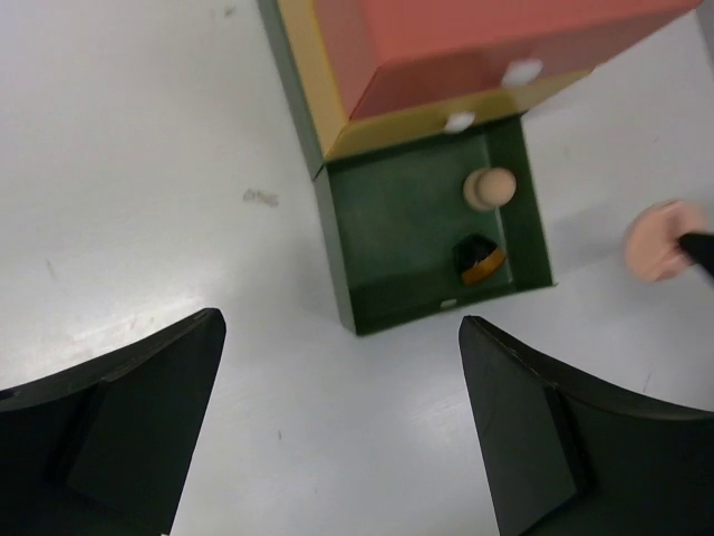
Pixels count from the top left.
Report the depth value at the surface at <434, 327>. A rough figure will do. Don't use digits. Sixteen inches
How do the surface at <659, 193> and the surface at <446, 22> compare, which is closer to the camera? The surface at <446, 22>
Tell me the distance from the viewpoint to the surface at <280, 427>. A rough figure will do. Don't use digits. Fifteen inches
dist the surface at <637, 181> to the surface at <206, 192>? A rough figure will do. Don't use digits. Eighteen inches
